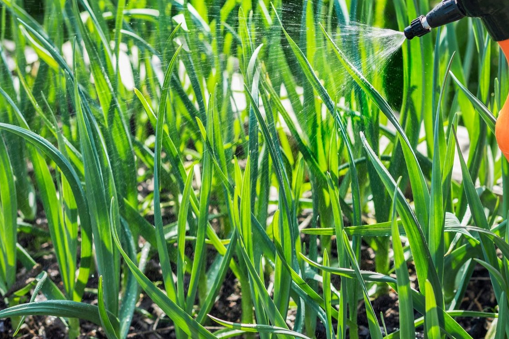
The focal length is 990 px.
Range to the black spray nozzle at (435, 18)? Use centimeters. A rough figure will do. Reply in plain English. It's about 73 cm away.
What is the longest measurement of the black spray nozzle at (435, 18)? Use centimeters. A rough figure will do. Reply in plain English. I'd say 5 cm.
